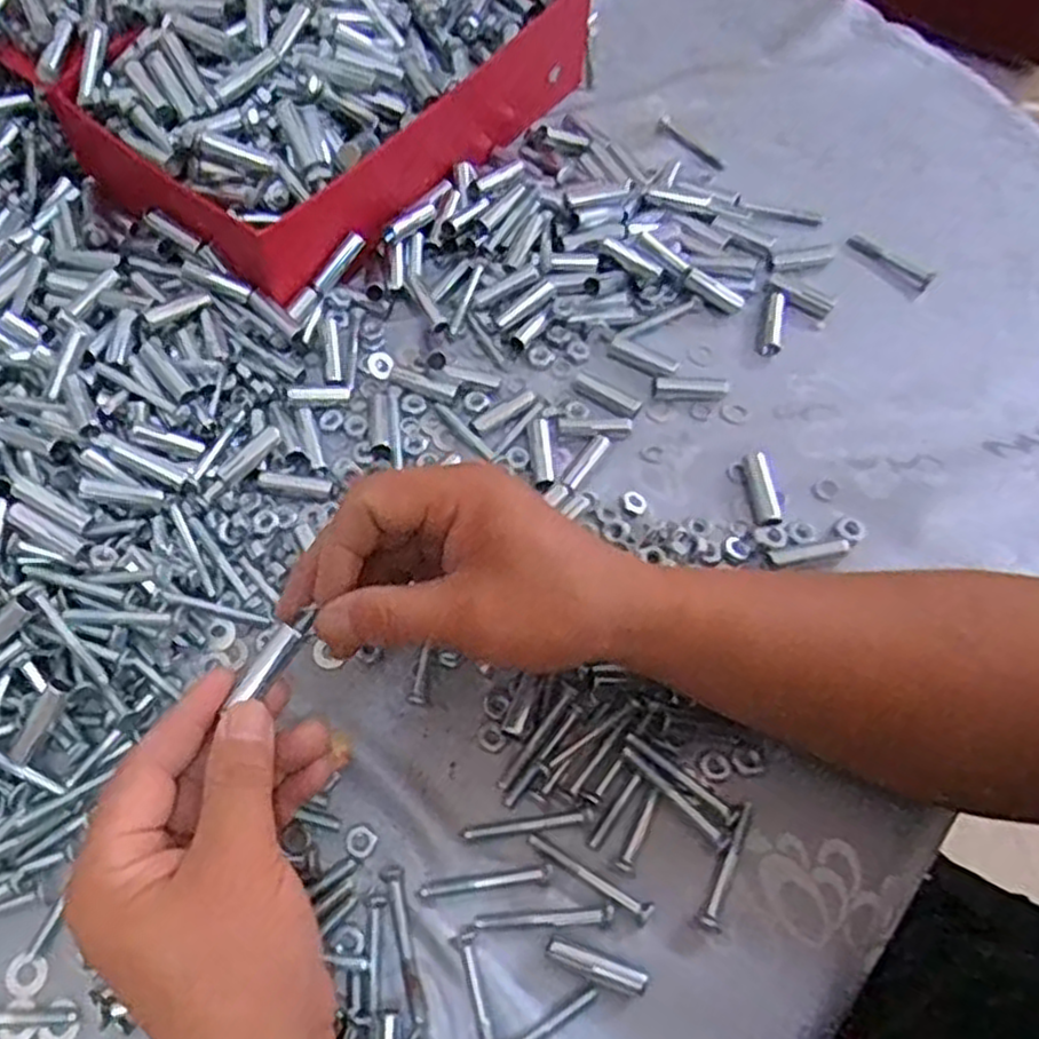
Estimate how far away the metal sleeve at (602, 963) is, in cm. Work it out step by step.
Endpoints: (546, 946), (645, 989)
Real size ≈ 4.3 cm
Size in the image = sqrt((645 - 546)^2 + (989 - 946)^2) = 108 px
Focal length ≈ 830 px
Distance = focal length * real size / size in the image = 830 * 4.3 / 108 = 33.0 cm
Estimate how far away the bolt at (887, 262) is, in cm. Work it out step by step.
Endpoints: (846, 241), (930, 284)
Real size ≈ 5.8 cm
Size in the image = sqrt((930 - 846)^2 + (284 - 241)^2) = 94 px
Distance = focal length * real size / size in the image = 830 * 5.8 / 94 = 51.2 cm
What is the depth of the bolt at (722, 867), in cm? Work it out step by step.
Endpoints: (744, 803), (708, 931)
Real size ≈ 5.6 cm
Size in the image = sqrt((744 - 708)^2 + (931 - 803)^2) = 133 px
Distance = focal length * real size / size in the image = 830 * 5.6 / 133 = 34.9 cm
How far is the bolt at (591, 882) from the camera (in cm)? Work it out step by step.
Endpoints: (527, 839), (649, 916)
Real size ≈ 6.1 cm
Size in the image = sqrt((649 - 527)^2 + (916 - 839)^2) = 144 px
Distance = focal length * real size / size in the image = 830 * 6.1 / 144 = 35.2 cm
